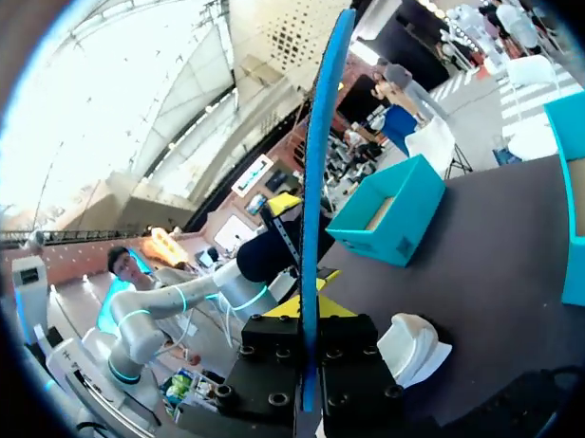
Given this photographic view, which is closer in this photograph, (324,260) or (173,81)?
(324,260)

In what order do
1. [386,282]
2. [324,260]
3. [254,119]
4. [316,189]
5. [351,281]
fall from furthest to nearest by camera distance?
[254,119] → [324,260] → [351,281] → [386,282] → [316,189]

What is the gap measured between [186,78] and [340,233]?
5.714 m

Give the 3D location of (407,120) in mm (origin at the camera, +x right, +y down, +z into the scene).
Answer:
(1720, -1525, 2414)

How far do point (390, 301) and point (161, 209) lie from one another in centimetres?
716.9

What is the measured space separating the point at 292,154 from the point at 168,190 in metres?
4.687

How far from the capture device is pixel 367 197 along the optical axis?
2.678 ft

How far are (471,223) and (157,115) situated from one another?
19.346 ft

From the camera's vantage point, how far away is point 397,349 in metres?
0.222

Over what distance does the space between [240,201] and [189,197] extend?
208.5 centimetres

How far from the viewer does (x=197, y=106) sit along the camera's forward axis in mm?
4809

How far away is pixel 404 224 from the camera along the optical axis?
1.462ft

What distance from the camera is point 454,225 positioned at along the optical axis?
0.370m

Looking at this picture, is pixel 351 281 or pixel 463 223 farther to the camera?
pixel 351 281

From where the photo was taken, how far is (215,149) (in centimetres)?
653.6

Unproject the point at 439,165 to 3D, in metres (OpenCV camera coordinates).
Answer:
(1.176, -0.448, 1.261)

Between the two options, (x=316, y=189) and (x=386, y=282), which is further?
(x=386, y=282)

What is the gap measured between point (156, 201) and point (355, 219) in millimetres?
6729

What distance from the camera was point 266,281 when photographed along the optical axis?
0.301 metres

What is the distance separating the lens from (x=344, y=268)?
74.0 cm

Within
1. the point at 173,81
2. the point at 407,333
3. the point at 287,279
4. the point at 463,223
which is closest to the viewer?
the point at 407,333

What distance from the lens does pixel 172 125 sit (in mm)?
4514

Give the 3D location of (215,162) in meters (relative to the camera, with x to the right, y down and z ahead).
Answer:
(-2.827, -2.035, 6.678)
